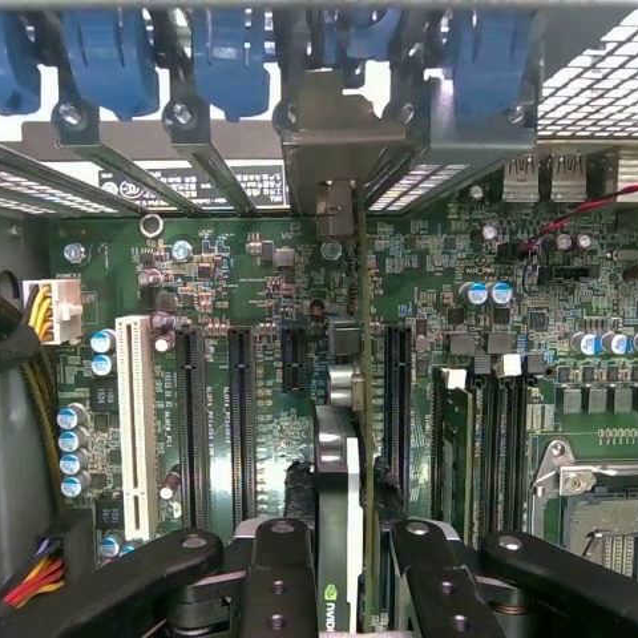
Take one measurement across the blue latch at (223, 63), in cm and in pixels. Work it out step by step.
Physical size ~ 1.2 cm
Edge pixels: (193, 66), (264, 61)
Apparent size = sqrt((264 - 193)**2 + (66 - 61)**2) = 71 px
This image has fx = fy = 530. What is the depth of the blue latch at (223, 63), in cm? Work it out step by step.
Distance = focal length * physical size / apparent size = 530 * 1.2 / 71 = 9.0 cm
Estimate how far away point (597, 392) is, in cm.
21.0
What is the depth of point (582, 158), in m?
0.187
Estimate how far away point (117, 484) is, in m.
0.211
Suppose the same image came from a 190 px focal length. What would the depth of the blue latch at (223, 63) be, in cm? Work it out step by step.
Distance = focal length * physical size / apparent size = 190 * 1.2 / 71 = 3.2 cm
